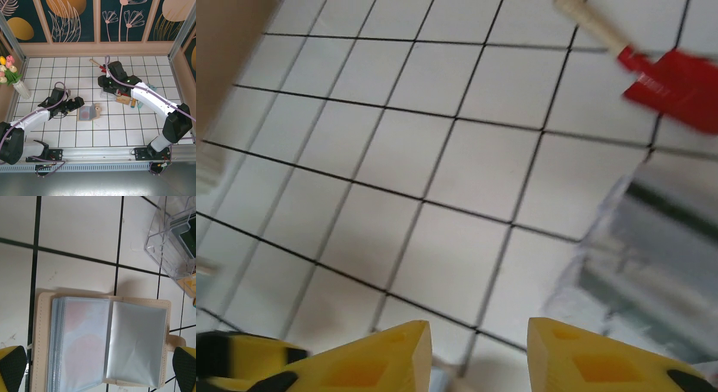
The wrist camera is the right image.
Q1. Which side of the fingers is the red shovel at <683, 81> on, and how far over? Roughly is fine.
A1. right by 18 centimeters

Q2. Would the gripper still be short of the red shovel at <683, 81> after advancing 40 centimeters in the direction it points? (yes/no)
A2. no

